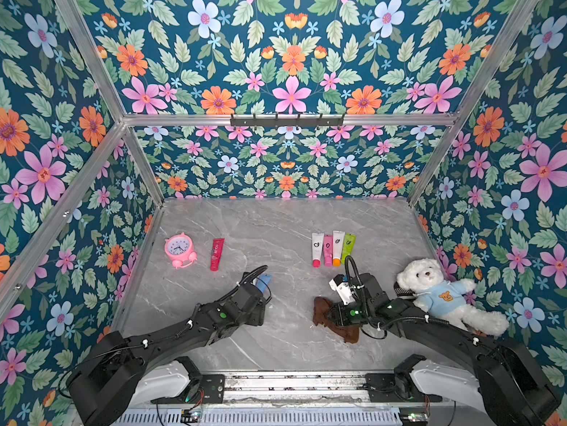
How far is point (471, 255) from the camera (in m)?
0.91
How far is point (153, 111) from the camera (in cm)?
93.4
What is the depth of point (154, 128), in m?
0.98
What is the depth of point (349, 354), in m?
0.81
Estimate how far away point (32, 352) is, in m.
0.63
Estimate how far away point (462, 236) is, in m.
0.96
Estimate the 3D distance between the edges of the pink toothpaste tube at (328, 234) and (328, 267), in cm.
14.3
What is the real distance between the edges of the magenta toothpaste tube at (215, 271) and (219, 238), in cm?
14.0
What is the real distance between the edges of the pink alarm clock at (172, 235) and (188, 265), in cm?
13.7
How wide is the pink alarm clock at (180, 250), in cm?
10.7
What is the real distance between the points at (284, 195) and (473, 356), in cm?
91.5
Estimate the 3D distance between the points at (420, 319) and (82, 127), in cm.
102.5
